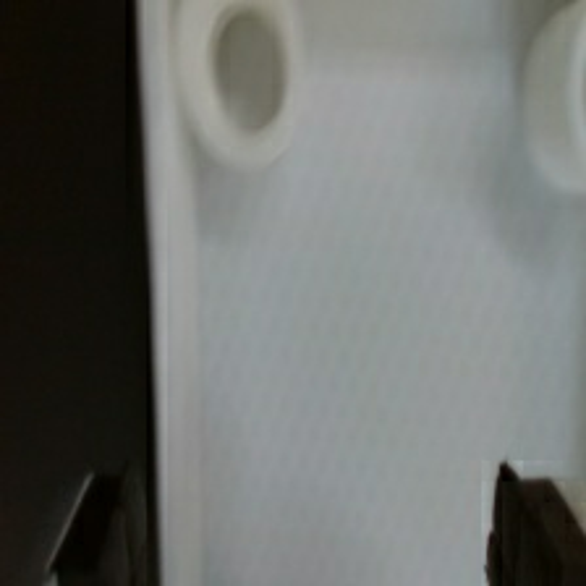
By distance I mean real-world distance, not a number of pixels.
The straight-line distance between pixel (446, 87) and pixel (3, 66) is 0.145 m.
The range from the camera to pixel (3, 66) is 0.134 m.
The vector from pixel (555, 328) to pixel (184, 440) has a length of 0.135 m.
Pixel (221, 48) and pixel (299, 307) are 0.055 m apart.
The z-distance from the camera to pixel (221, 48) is 0.136 m.
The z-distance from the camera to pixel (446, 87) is 0.139 m.
